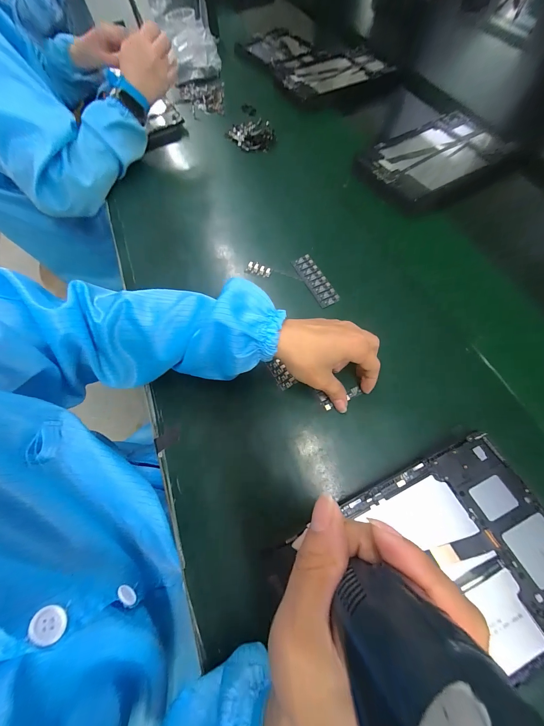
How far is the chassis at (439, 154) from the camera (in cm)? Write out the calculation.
Edges: (361, 163), (517, 153)
Real size ≈ 26.8 cm
Size in the image = sqrt((517 - 361)^2 + (163 - 153)^2) = 156 px
Focal length ≈ 270 px
Depth = focal length * real size / size in the image = 270 * 26.8 / 156 = 46.4 cm
